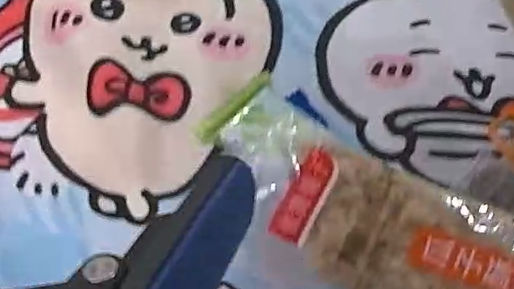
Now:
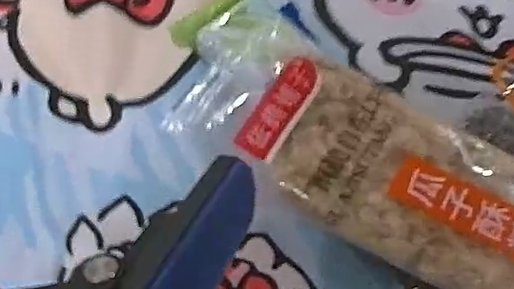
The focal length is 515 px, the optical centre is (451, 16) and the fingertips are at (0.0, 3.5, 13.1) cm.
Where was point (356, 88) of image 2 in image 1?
[369, 171]
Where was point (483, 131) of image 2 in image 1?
[484, 191]
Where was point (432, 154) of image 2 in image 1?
[441, 221]
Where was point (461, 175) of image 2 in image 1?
[468, 237]
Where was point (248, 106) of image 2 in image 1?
[276, 197]
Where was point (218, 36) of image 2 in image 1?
[239, 132]
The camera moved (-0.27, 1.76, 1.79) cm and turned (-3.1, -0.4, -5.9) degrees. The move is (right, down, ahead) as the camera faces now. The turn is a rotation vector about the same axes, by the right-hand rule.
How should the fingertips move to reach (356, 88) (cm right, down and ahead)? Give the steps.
Same point in image 1: (369, 171)
Lens distortion: too large to triangulate
Estimated depth ≈ 14.1 cm
Right of the camera = (x - centre x) · depth / focal length = (356 - 451) · 14.1 / 515 = -2.6 cm
Down from the camera = (y - centre y) · depth / focal length = (88 - 16) · 14.1 / 515 = 2.0 cm
From the fingertips = (right, down, depth) - fingertips = (-2.6, 2.0, 14.1) - (0.0, 3.5, 13.1) = (-2.6, -1.5, 1.0) cm
Between the fingers? maybe
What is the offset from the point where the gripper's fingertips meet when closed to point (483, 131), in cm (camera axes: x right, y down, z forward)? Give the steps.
Same point in image 1: (484, 191)
Lens distortion: too large to triangulate
Estimated depth ≈ 17.5 cm
Right of the camera = (x - centre x) · depth / focal length = (483 - 451) · 17.5 / 515 = 1.1 cm
Down from the camera = (y - centre y) · depth / focal length = (131 - 16) · 17.5 / 515 = 3.9 cm
From the fingertips = (right, down, depth) - fingertips = (1.1, 3.9, 17.5) - (0.0, 3.5, 13.1) = (1.1, 0.4, 4.4) cm
Between the fingers? no
